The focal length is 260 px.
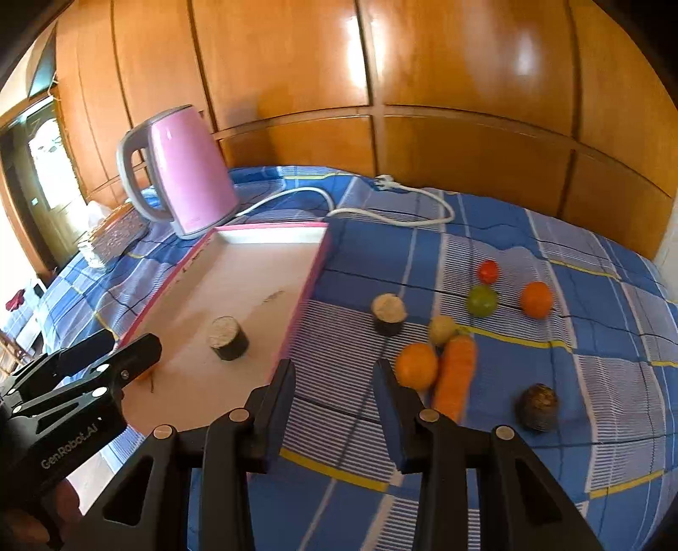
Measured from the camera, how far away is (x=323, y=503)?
0.439 ft

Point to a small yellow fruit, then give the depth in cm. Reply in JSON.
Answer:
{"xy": [443, 329], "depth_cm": 21.0}

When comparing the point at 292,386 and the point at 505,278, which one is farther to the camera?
the point at 505,278

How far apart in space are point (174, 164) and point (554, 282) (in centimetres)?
58.9

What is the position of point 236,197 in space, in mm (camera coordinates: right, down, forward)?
(-187, -191, 454)

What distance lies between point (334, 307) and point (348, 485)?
17.1cm

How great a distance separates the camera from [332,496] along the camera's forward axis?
138 mm

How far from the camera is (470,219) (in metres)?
0.359

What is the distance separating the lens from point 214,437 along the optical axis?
0.064 metres

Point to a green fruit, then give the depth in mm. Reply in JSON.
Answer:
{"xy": [482, 300], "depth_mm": 222}

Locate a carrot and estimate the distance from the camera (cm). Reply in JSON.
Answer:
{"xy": [456, 377], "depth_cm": 17.1}

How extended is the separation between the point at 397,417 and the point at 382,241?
27.6 centimetres

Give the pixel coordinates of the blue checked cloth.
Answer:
(571, 425)

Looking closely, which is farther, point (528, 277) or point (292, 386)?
point (528, 277)

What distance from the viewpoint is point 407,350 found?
19.3 cm

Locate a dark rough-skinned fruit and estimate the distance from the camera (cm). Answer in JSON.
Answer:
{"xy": [539, 407], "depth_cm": 13.7}

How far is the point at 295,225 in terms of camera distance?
13.31 inches

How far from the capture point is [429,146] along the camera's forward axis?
392 mm

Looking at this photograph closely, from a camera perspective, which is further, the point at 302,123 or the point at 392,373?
the point at 302,123

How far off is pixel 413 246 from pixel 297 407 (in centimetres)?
23.4

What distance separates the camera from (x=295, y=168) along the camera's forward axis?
1.629 feet

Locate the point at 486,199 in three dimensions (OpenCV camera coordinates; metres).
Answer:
(0.272, -0.172, 0.382)
